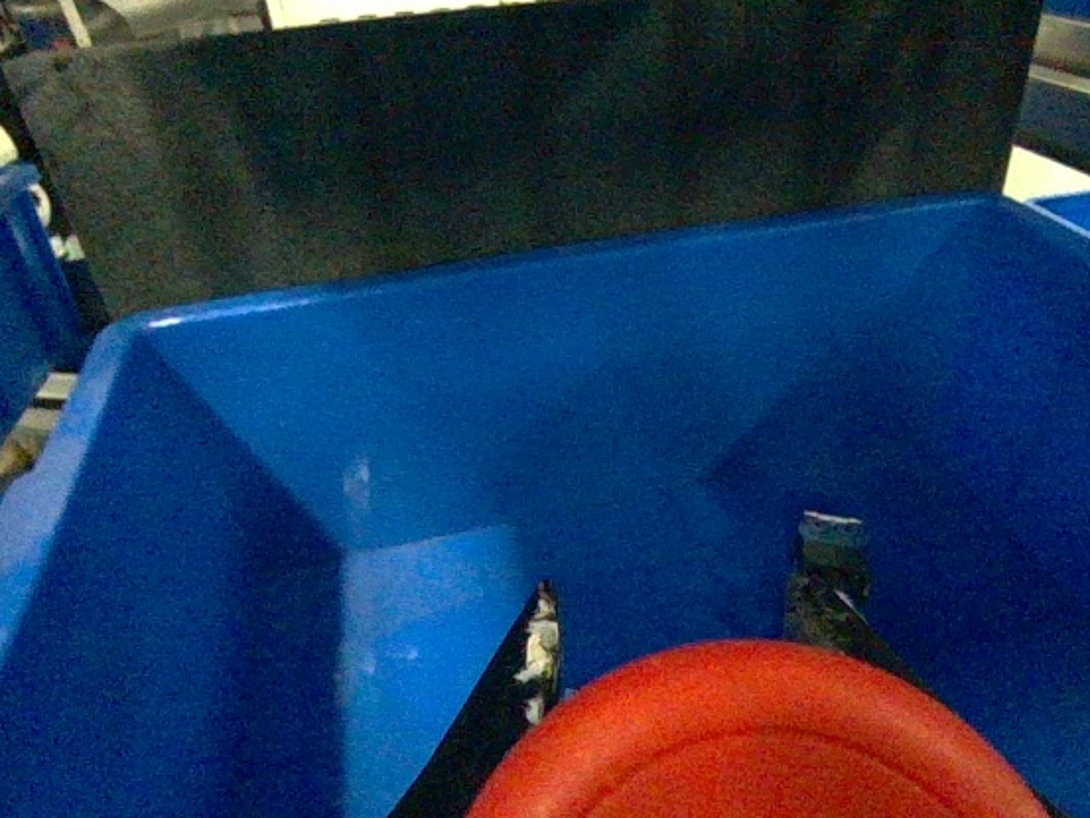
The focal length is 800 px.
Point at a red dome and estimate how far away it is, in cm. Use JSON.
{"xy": [765, 763], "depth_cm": 6.6}
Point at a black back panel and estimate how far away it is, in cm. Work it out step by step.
Pixel: (531, 125)
Edge pixels: (51, 187), (1024, 86)
Size in pixels = sqrt((1024 - 51)^2 + (187 - 86)^2) = 978 px
Actual size ≈ 47.6 cm
Depth = focal length * actual size / size in pixels = 800 * 47.6 / 978 = 38.9 cm
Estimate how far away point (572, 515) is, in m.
0.483
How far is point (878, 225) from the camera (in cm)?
43.1
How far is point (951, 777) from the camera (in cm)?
6.7
